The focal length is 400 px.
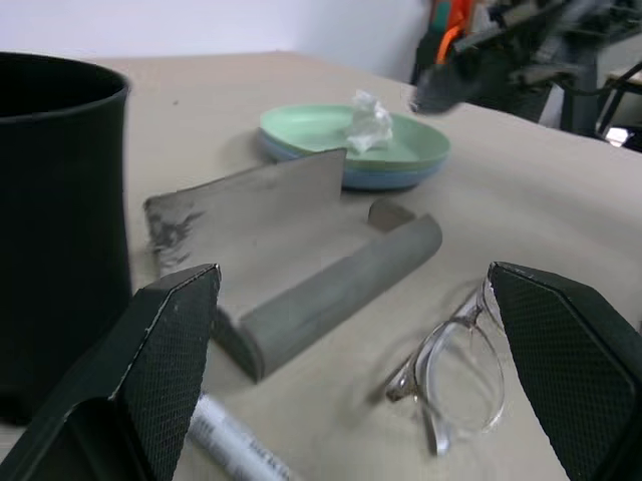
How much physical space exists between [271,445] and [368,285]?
93mm

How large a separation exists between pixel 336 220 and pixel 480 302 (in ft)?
0.380

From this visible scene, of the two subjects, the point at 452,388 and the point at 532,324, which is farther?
the point at 452,388

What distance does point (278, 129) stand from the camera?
0.414 m

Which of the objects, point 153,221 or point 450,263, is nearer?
point 153,221

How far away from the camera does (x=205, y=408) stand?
13.6cm

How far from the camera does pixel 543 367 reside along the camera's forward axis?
0.253 feet

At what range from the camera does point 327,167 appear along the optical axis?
0.268m

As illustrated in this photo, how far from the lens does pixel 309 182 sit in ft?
0.859

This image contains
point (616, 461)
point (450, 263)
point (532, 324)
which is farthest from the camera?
point (450, 263)

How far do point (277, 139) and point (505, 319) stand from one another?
287mm

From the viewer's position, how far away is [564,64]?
0.216 meters

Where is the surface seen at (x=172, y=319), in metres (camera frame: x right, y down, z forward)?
(-0.027, 0.014, 0.072)

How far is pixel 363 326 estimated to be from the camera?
20.5 centimetres

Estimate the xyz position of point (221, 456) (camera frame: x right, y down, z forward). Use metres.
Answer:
(-0.033, 0.070, 0.129)

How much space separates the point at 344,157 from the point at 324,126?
196mm

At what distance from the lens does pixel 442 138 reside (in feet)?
1.299

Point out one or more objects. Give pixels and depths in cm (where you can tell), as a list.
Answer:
- crumpled white tissue (369,117): 36.9 cm
- light blue plate (381,178)
- mint green plate (331,136): 43.2 cm
